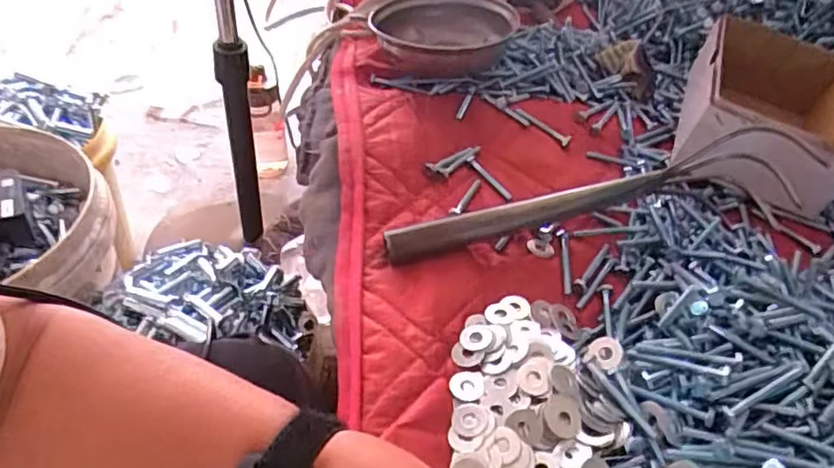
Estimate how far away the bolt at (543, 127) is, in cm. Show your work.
Endpoints: (512, 108), (570, 141)
True span ≈ 6.3 cm
Span in the image = √((570 − 512)² + (141 − 108)²) = 67 px
Focal length ≈ 610 px
Distance = focal length × true span ÷ span in the image = 610 × 6.3 ÷ 67 = 57.4 cm
